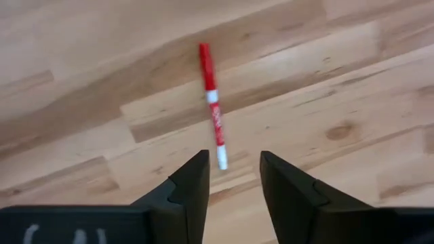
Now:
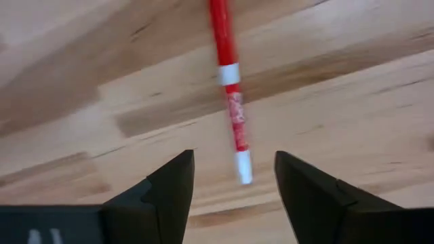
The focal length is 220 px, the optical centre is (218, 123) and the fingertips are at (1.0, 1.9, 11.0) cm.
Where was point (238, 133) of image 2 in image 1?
[218, 134]
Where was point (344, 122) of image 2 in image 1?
[282, 124]
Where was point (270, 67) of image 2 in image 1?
[236, 91]
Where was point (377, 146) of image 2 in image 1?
[302, 138]
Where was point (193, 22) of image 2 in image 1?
[190, 65]
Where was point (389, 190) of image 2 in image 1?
[312, 167]
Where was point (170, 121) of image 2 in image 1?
[171, 129]
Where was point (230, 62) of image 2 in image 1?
[213, 88]
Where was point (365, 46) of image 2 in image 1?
[290, 79]
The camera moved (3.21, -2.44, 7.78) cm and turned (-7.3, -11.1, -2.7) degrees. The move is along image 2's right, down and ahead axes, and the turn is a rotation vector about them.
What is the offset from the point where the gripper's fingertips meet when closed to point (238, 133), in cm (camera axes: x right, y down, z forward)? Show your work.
Match in image 1: (218, 134)
Lens distortion: small
Without the rotation = (218, 134) rotated by (7.3, 11.1, 2.7) degrees = (261, 107)
Disparity in y = 107 - 133 = -26 px
Pixels from centre = 107 - 123 = -16 px
Depth = (focal length * move down - pixels from centre * move ahead) / disparity = (220 * (-2.44) - (-16) * 7.78) / (-26) = (-536.8 - (-124.48)) / (-26) = -412.32 / (-26) = 15.9 cm
Right of the camera = (x - centre x) * depth / focal length = (238 - 218) * 15.9 / 220 = 1.4 cm
Down from the camera = (y - centre y) * depth / focal length = (133 - 123) * 15.9 / 220 = 0.7 cm
From the fingertips = (right, down, depth) - fingertips = (1.4, 0.7, 15.9) - (1.0, 1.9, 11.0) = (0.4, -1.2, 4.9) cm
Between the fingers? no
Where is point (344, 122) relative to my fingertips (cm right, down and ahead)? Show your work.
Match in image 1: (282, 124)
Lens distortion: small
Without the rotation = (282, 124) rotated by (7.3, 11.1, 2.7) degrees = (333, 99)
Disparity in y = 99 - 122 = -23 px
Pixels from centre = 99 - 123 = -24 px
Depth = (focal length * move down - pixels from centre * move ahead) / disparity = (220 * (-2.44) - (-24) * 7.78) / (-23) = (-536.8 - (-186.72)) / (-23) = -350.08 / (-23) = 15.2 cm
Right of the camera = (x - centre x) * depth / focal length = (344 - 218) * 15.2 / 220 = 8.7 cm
Down from the camera = (y - centre y) * depth / focal length = (122 - 123) * 15.2 / 220 = -0.1 cm
From the fingertips = (right, down, depth) - fingertips = (8.7, -0.1, 15.2) - (1.0, 1.9, 11.0) = (7.7, -2.0, 4.2) cm
Between the fingers? no
